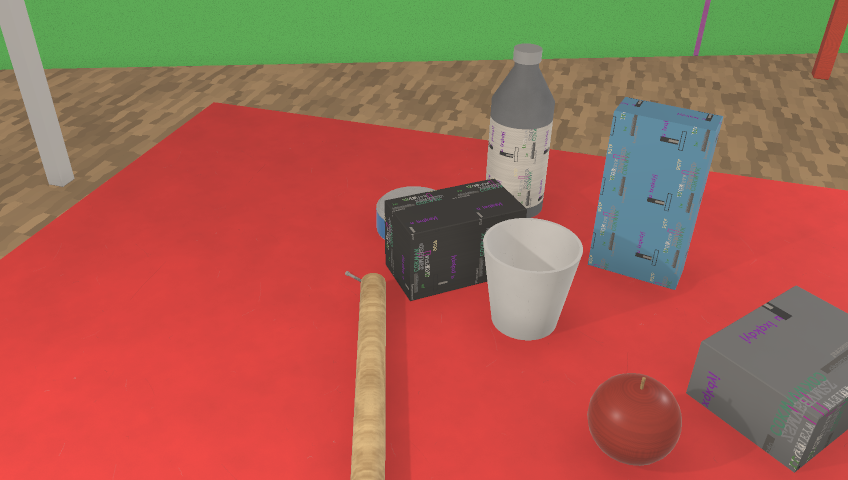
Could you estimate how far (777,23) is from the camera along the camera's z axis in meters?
3.834

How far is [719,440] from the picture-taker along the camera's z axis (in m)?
0.579

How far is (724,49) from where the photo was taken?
12.745ft

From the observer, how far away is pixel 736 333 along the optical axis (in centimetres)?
59.6

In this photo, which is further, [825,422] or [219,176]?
[219,176]

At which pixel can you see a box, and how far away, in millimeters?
[652,189], 699 millimeters

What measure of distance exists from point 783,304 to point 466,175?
1.392 feet

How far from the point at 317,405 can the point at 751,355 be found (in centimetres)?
35.0

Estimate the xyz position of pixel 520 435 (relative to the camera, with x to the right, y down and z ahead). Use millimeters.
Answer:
(77, 155, 580)

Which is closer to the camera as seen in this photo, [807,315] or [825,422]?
[825,422]

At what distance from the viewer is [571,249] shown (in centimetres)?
66.8

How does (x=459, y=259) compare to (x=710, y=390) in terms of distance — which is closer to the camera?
(x=710, y=390)

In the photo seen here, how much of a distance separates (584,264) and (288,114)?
530mm

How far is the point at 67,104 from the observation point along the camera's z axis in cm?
322.5

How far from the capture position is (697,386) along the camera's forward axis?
60.7 centimetres

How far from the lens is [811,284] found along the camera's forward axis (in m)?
0.754

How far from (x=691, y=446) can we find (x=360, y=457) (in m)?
0.260

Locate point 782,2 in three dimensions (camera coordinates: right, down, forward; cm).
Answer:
(185.6, -122.9, 377.3)
